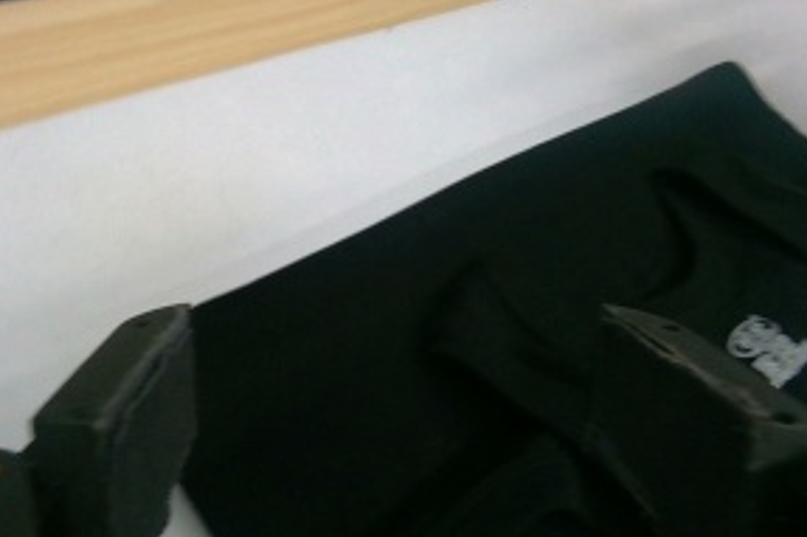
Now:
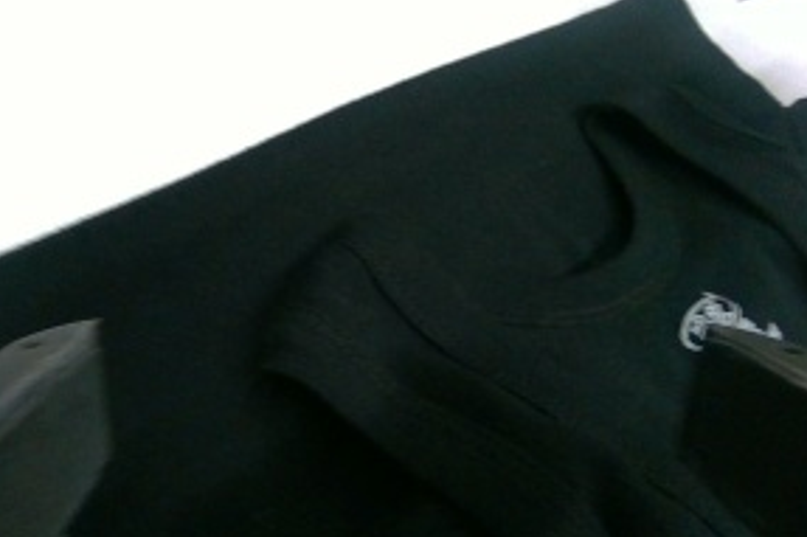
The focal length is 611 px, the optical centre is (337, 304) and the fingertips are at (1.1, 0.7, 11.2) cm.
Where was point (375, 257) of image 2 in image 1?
[499, 283]
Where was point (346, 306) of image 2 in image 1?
[484, 313]
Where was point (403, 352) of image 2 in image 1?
[523, 344]
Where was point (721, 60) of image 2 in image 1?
[782, 127]
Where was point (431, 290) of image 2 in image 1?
[539, 307]
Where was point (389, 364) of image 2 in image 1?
[515, 351]
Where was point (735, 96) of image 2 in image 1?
[792, 158]
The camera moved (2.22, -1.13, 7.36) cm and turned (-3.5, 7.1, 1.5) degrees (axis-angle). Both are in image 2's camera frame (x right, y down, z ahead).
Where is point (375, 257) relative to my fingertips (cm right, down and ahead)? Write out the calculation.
Same point in image 1: (499, 283)
Lens distortion: small
Without the rotation = (499, 283) rotated by (3.5, -7.1, -1.5) degrees = (420, 243)
Parallax in x = 420 - 375 = 45 px
Pixels from centre = 420 - 337 = 83 px
Depth = (focal length * move right - pixels from centre * move ahead) / parallax = (611 * 2.22 - 83 * 7.36) / 45 = (1356.42 - 610.88) / 45 = 745.54 / 45 = 16.6 cm
Right of the camera = (x - centre x) * depth / focal length = (375 - 337) * 16.6 / 611 = 1.0 cm
Down from the camera = (y - centre y) * depth / focal length = (257 - 304) * 16.6 / 611 = -1.3 cm
From the fingertips = (right, down, depth) - fingertips = (1.0, -1.3, 16.6) - (1.1, 0.7, 11.2) = (-0.1, -2.0, 5.4) cm
Between the fingers? no
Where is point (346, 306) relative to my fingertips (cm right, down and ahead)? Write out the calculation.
Same point in image 1: (484, 313)
Lens distortion: small
Without the rotation = (484, 313) rotated by (3.5, -7.1, -1.5) degrees = (406, 273)
Parallax in x = 406 - 346 = 60 px
Pixels from centre = 406 - 337 = 69 px
Depth = (focal length * move right - pixels from centre * move ahead) / parallax = (611 * 2.22 - 69 * 7.36) / 60 = (1356.42 - 507.84) / 60 = 848.58 / 60 = 14.1 cm
Right of the camera = (x - centre x) * depth / focal length = (346 - 337) * 14.1 / 611 = 0.2 cm
Down from the camera = (y - centre y) * depth / focal length = (306 - 304) * 14.1 / 611 = 0.0 cm
From the fingertips = (right, down, depth) - fingertips = (0.2, 0.0, 14.1) - (1.1, 0.7, 11.2) = (-0.9, -0.7, 2.9) cm
Between the fingers? no
